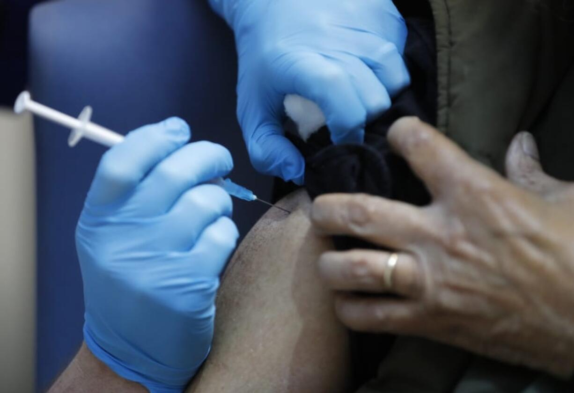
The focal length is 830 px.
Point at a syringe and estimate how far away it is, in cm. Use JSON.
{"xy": [108, 137], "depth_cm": 46.0}
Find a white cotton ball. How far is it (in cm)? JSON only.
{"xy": [304, 114], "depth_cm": 48.4}
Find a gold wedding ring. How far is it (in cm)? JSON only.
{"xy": [390, 269], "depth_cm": 39.2}
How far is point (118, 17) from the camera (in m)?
0.621
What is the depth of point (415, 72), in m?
0.471
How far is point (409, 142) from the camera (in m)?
0.404
